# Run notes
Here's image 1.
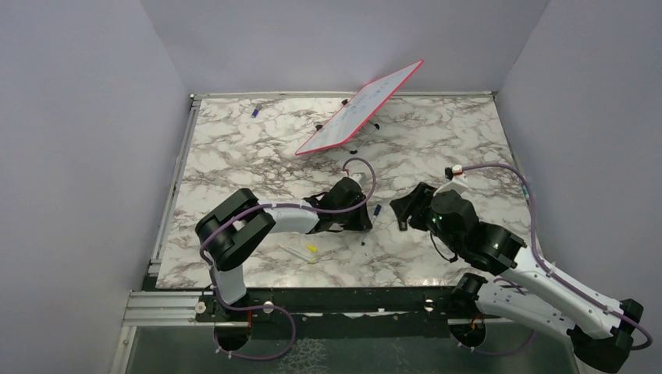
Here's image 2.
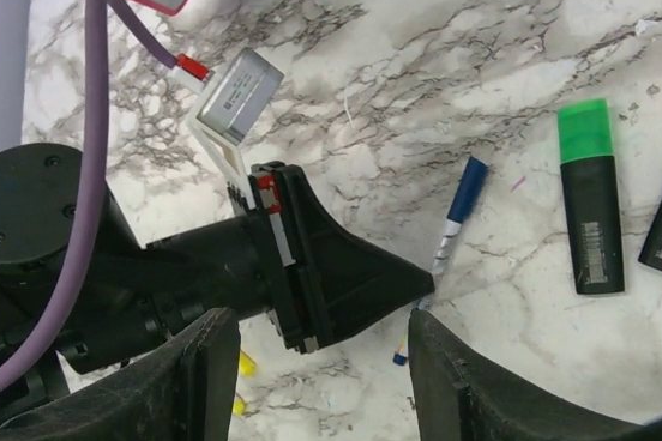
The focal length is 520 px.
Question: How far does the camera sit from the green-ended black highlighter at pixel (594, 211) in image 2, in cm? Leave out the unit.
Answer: 27.5

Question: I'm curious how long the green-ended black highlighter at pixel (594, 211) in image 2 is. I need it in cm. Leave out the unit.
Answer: 10.5

